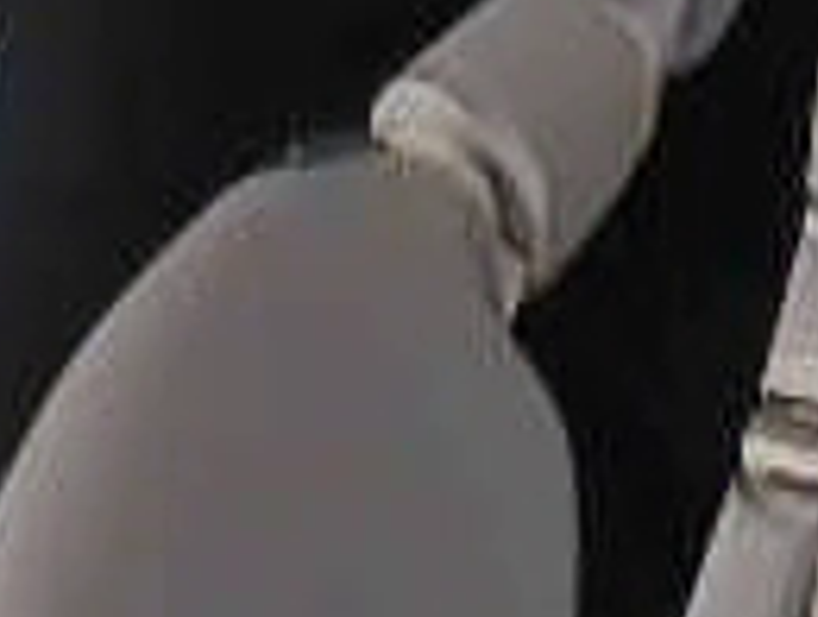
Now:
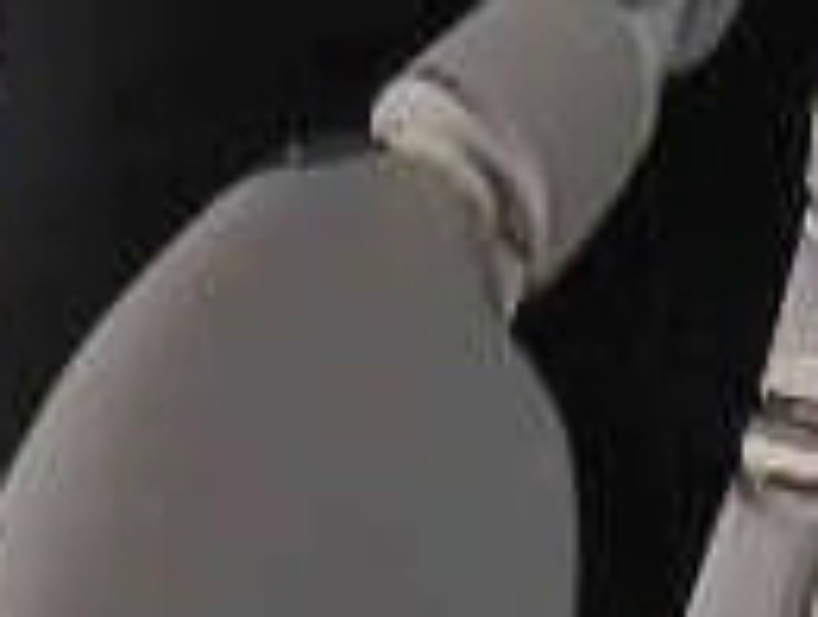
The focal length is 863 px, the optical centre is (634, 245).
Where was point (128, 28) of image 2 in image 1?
[134, 23]
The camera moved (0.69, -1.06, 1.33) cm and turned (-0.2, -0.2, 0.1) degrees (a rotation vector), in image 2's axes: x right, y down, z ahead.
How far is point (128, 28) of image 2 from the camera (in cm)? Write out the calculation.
Match in image 1: (134, 23)
Lens distortion: too large to triangulate
Depth by eye ≈ 113.1 cm
